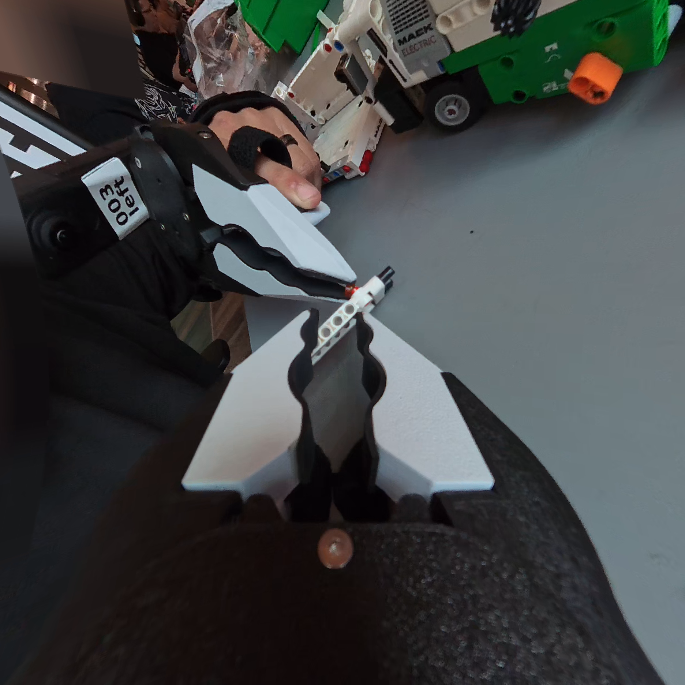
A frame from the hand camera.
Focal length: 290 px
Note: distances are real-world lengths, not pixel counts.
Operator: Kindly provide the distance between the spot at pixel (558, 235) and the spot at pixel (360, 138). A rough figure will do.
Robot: The estimated distance from the spot at pixel (360, 138) to the spot at pixel (558, 235) is 16 cm.
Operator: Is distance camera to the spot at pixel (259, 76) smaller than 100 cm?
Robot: yep
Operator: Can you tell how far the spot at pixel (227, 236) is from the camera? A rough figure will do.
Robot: Measured from the camera, the spot at pixel (227, 236) is 18 cm away.
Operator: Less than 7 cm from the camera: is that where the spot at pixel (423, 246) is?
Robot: nope
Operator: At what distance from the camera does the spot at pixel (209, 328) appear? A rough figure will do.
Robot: Looking through the camera, the spot at pixel (209, 328) is about 254 cm away.
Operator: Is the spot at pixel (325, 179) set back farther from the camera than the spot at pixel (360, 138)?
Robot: yep
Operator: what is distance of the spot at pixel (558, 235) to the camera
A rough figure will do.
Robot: The estimated depth of the spot at pixel (558, 235) from the camera is 12 cm.
